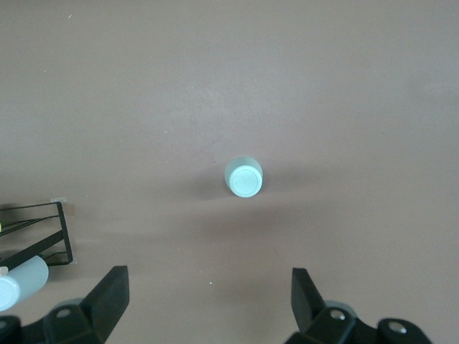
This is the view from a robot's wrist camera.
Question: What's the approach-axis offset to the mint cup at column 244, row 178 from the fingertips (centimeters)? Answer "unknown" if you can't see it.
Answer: 30.9 cm

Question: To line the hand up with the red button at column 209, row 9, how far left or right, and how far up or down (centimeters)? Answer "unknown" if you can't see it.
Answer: unknown

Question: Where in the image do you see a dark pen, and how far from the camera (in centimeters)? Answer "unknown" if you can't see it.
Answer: unknown

